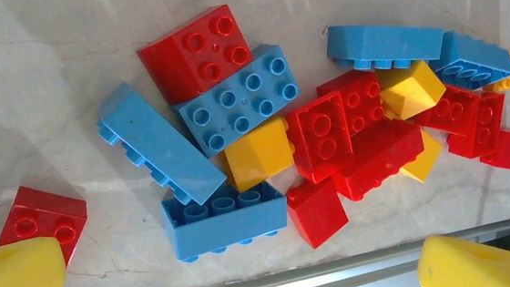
Question: If the arm must stay on the far side of the small yellow brick located at x=412, y=90 from the long blue brick located at x=254, y=93, which side of the small yellow brick located at x=412, y=90 should it be on, left or right?
Answer: right

Question: If a visual-servo error is the small yellow brick located at x=412, y=90's pixel position minus the long blue brick located at x=254, y=93's, does the x part of that error point left or right?
Answer: right

